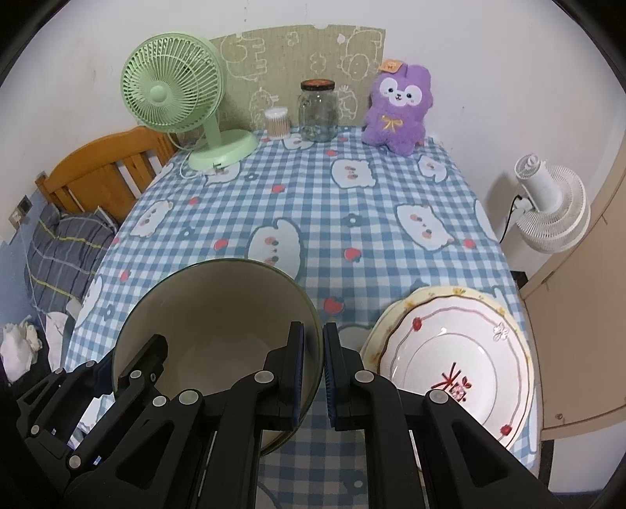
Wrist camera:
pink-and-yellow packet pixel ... no pink-and-yellow packet in view
white plate position in the image ... (454, 352)
purple plush toy in view ... yes
distance from camera to point (508, 240) (cm) ... 81.3
more remote of the cotton-swab tub and point (331, 366) ... cotton-swab tub
3D dist the table seen at (352, 204) to point (453, 250) (cm) ... 17.1
